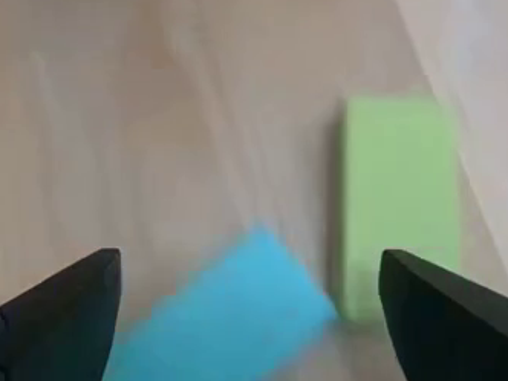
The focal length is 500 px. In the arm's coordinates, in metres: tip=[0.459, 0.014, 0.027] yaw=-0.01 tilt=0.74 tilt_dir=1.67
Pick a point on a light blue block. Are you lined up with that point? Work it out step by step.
Light blue block: at (208, 349)
Going straight down, the gripper lands at: (250, 278)
Offset right in the picture ≈ -0.010 m
Offset up in the picture ≈ -0.017 m
Picture right, in the arm's axes = (cos(yaw), sin(yaw)) = (cos(-0.01), sin(-0.01)) = (1.000, -0.010)
Picture up, in the arm's axes = (-sin(yaw), cos(yaw)) = (0.010, 1.000)
Move = offset right × picture right + offset up × picture up = -0.010 × (1.000, -0.010) + (-0.017) × (0.010, 1.000) = (-0.010, -0.017) m
New position = tip + move = (0.459, 0.014) + (-0.010, -0.017) = (0.449, -0.003) m
Length of the move = √((-0.010)² + (-0.017)²) = 0.01972 m
Lined up (within 0.02 m)? 0.01972 < 0.02, so yes
